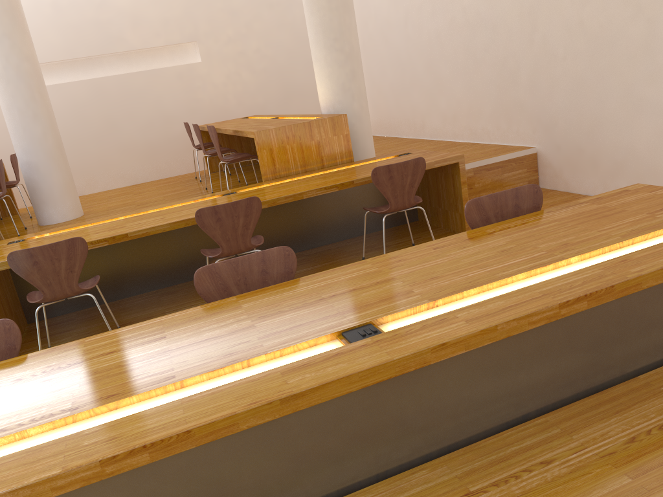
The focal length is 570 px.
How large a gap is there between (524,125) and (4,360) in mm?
4722

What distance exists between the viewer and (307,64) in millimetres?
7998

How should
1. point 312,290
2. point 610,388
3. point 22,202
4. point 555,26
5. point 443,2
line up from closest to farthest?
point 610,388 → point 312,290 → point 555,26 → point 443,2 → point 22,202

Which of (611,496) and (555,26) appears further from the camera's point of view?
(555,26)

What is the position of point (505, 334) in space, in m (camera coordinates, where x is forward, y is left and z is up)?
(1.48, -0.45, -0.22)

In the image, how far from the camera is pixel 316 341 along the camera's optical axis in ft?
5.12

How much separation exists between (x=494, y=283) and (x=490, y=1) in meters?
4.40

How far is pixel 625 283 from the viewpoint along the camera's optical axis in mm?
1588

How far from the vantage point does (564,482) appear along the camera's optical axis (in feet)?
4.35

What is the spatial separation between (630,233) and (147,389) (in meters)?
1.60

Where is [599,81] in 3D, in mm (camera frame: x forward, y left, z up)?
(4360, -2038, 1266)

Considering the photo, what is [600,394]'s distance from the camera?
1625mm

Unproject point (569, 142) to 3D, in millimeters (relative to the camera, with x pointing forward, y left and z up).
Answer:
(4812, -1994, 893)

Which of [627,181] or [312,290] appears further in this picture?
[627,181]

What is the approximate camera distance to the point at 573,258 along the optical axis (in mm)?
1817

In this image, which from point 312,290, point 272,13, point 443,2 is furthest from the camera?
point 272,13

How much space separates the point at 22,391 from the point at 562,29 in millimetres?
4563

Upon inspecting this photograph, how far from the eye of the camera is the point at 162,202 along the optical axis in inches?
225

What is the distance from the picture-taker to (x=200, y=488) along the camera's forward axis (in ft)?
4.20

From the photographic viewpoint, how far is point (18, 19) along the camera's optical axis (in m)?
5.17

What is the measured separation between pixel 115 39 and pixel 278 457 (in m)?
7.02

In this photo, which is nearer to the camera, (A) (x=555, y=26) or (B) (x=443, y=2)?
(A) (x=555, y=26)

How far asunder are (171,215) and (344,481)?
8.54 ft
